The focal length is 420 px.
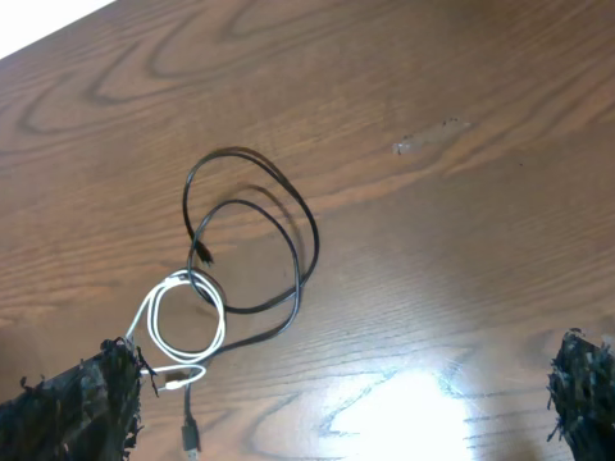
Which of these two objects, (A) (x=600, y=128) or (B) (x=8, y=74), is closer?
(A) (x=600, y=128)

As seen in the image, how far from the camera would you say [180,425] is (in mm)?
509

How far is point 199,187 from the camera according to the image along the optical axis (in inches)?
19.89

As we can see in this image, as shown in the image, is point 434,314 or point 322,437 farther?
point 322,437

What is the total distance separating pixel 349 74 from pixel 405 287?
24.0 centimetres

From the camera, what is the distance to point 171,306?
20.25 inches

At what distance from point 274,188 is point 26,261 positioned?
0.36 meters

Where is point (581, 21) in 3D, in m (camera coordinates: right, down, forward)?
(0.272, -0.208, 0.389)

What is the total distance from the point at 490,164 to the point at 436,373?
0.22m

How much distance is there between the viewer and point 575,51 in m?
0.39

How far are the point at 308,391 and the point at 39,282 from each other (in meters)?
0.39

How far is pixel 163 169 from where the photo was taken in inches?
20.45

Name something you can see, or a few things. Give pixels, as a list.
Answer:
- white cable (222,325)
- central black cable (303,237)

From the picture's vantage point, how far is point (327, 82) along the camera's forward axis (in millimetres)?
462

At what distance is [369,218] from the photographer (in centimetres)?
44.7

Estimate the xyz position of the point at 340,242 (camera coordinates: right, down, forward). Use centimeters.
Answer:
(3.7, 1.3, 45.6)

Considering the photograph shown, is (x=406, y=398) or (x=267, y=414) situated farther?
(x=267, y=414)

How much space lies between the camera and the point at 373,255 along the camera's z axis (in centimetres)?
44.6
